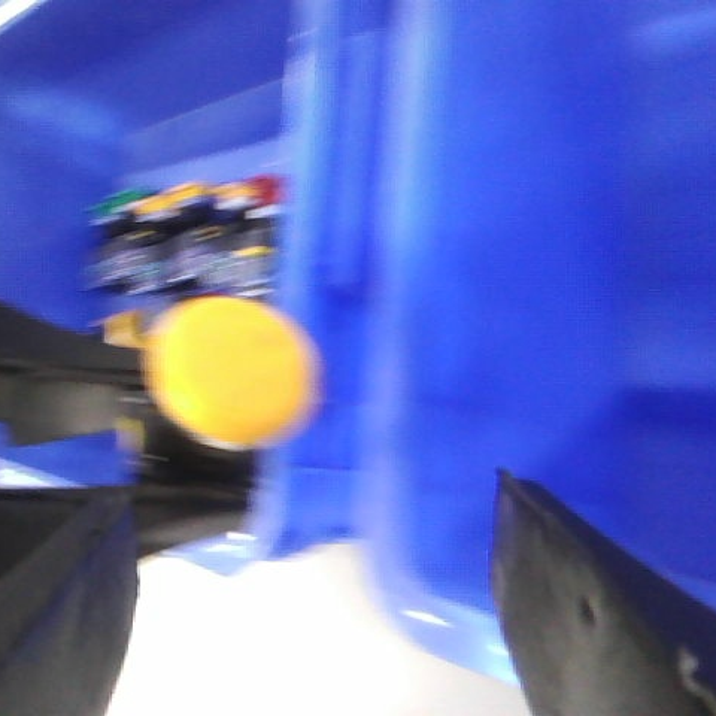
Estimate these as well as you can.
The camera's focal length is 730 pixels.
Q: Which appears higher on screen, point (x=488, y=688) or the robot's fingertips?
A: the robot's fingertips
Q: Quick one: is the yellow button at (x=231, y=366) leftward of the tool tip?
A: yes
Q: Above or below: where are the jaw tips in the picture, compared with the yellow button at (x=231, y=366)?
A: below
